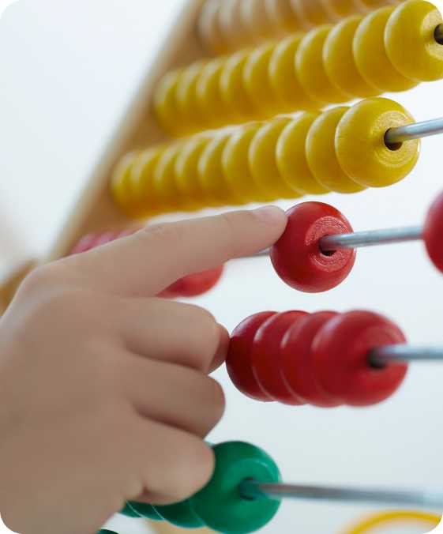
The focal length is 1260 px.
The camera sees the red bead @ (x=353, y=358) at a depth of 0.299 m.
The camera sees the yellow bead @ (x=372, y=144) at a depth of 0.349 m.
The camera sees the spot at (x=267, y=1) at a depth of 0.464 m.
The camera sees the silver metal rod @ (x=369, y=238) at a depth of 0.329 m.
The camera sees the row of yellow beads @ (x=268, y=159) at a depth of 0.412 m.
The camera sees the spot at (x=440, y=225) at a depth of 0.297 m.
